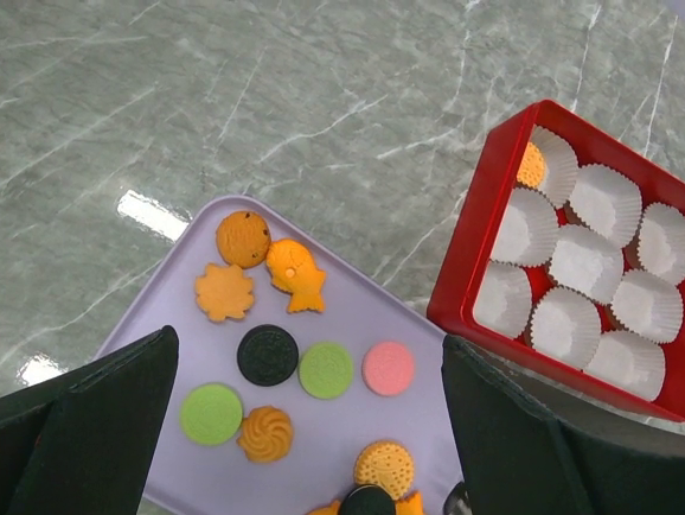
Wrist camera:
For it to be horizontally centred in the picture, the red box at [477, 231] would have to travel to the left.
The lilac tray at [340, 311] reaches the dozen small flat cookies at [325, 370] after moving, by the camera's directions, 0.012m left, 0.046m down and 0.013m back.
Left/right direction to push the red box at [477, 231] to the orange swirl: left.
